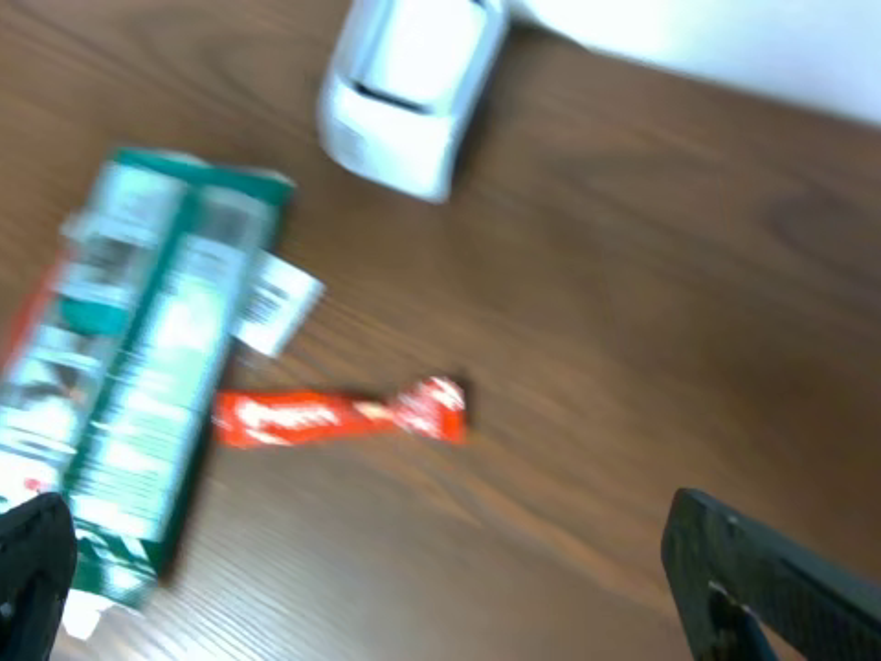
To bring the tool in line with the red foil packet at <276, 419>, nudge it left.
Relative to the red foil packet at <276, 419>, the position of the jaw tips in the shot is lower.
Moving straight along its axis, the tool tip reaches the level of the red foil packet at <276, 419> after 10 inches.
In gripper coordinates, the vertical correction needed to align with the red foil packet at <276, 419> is 6 inches down.
